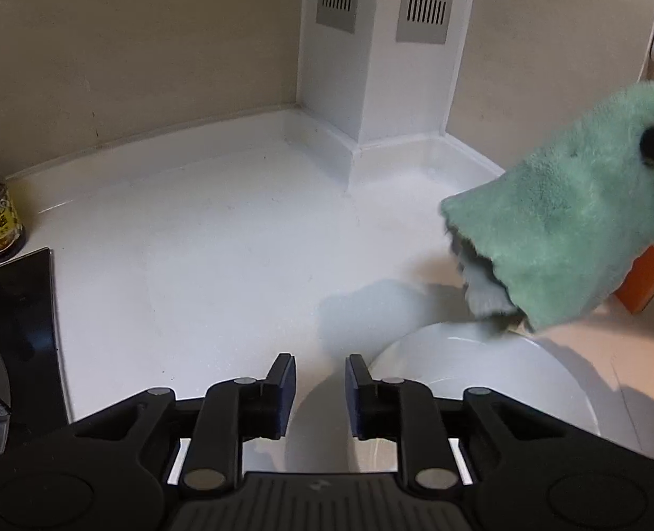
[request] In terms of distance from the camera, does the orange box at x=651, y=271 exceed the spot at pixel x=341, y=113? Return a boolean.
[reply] false
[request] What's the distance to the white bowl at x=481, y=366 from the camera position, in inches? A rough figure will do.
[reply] About 10 in from the camera.
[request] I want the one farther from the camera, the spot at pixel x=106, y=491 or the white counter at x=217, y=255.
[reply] The white counter at x=217, y=255 is the more distant one.
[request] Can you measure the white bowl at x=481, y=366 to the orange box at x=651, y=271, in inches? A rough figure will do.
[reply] That's roughly 10 in.
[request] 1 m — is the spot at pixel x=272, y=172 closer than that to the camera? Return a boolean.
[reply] true
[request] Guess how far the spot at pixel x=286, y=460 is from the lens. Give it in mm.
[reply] It's 219 mm away.
